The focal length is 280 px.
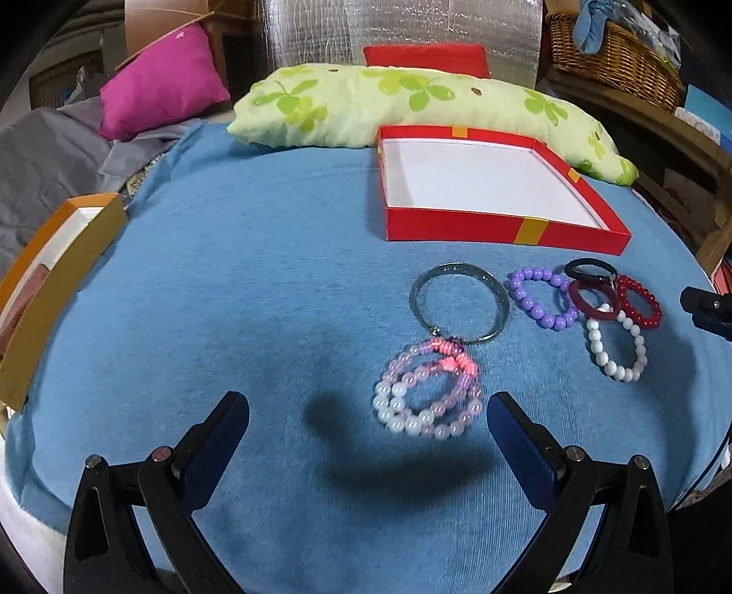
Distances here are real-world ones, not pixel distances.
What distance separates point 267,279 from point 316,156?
0.871 feet

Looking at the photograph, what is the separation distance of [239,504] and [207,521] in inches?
1.02

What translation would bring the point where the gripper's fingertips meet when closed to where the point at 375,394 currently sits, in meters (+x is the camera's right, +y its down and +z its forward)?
(0.006, 0.008, 0.013)

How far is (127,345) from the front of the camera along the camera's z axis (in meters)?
0.171

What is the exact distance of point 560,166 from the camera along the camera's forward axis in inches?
11.52

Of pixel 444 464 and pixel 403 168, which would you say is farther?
pixel 403 168

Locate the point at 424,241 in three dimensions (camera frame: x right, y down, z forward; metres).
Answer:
(0.048, -0.059, 0.219)

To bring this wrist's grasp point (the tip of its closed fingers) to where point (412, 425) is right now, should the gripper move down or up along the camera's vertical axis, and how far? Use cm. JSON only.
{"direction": "down", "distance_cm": 2.0}

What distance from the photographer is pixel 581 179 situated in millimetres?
253

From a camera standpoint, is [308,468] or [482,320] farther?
[482,320]

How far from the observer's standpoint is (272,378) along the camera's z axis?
0.497 feet

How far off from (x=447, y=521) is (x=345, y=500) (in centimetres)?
5.1

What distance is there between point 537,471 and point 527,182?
34.6 centimetres

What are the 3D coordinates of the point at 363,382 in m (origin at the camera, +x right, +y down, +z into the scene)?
(-0.001, 0.037, 0.148)

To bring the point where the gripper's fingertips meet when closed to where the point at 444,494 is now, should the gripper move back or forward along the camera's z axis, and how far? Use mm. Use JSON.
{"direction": "back", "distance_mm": 19}

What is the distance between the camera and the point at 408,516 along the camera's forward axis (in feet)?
0.352

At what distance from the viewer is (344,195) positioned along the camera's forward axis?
0.275 metres

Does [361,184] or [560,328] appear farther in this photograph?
[361,184]

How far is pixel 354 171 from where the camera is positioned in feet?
1.045

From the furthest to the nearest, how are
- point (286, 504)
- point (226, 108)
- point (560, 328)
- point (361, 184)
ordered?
point (226, 108) → point (361, 184) → point (560, 328) → point (286, 504)

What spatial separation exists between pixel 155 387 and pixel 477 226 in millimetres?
269

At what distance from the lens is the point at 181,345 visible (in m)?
0.168

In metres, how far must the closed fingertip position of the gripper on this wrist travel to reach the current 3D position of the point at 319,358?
0.039

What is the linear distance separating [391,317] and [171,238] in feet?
0.872

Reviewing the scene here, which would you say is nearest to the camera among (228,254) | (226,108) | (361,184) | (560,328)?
(560,328)

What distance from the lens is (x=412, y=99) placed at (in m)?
0.335

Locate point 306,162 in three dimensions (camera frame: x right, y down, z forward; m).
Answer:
(-0.084, -0.215, 0.352)
